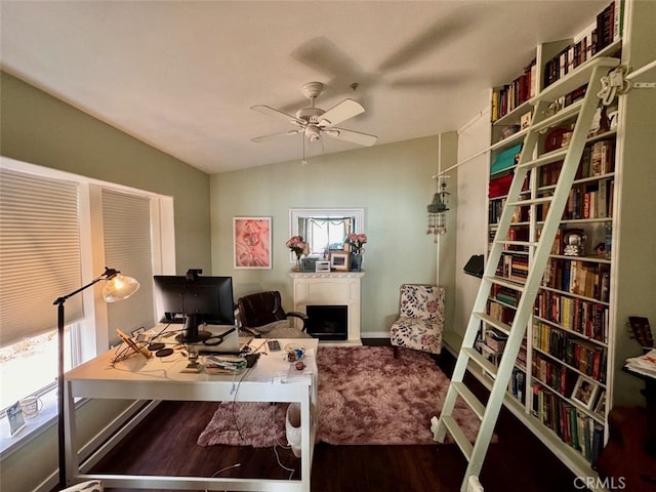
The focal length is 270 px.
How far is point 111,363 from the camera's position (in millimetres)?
1703

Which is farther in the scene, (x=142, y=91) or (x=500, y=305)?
(x=500, y=305)

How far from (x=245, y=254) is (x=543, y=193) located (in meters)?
3.61

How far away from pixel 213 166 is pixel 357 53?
2647mm

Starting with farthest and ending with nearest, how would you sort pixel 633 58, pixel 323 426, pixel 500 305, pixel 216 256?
1. pixel 216 256
2. pixel 500 305
3. pixel 323 426
4. pixel 633 58

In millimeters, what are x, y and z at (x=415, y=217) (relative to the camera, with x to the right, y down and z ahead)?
(1288, -414, 3975)

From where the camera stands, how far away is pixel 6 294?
1.53 metres

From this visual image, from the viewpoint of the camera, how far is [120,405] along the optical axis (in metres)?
2.26

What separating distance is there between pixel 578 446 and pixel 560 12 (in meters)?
2.78

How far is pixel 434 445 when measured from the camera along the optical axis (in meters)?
2.03

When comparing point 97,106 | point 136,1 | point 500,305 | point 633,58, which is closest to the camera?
point 136,1

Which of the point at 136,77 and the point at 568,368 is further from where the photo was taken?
the point at 568,368

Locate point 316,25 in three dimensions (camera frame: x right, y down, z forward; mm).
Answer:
(-62, -1160, 1420)

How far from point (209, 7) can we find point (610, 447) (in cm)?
298

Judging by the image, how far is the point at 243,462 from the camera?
6.14 feet

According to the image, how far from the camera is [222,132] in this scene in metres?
2.61

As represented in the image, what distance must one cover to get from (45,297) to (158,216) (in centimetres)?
140

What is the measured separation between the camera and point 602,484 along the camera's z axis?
1.54m

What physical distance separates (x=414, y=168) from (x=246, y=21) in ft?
10.2

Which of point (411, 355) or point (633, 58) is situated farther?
point (411, 355)

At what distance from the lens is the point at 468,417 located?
2281mm

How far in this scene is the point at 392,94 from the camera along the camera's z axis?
2.40 metres

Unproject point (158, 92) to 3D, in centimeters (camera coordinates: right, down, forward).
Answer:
(-111, -100, 177)
